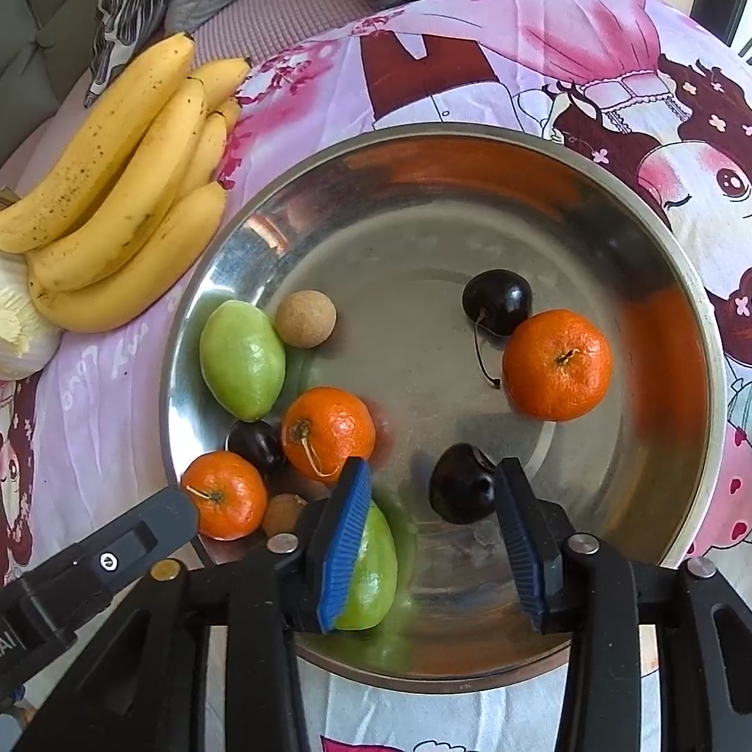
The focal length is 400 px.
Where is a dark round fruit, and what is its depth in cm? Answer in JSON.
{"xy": [462, 478], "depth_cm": 13.8}
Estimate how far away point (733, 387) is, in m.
0.138
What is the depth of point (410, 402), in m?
0.167
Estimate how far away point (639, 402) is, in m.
0.145
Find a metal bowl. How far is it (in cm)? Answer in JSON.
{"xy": [386, 220], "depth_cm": 18.4}
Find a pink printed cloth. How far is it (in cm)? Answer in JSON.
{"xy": [593, 67], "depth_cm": 18.6}
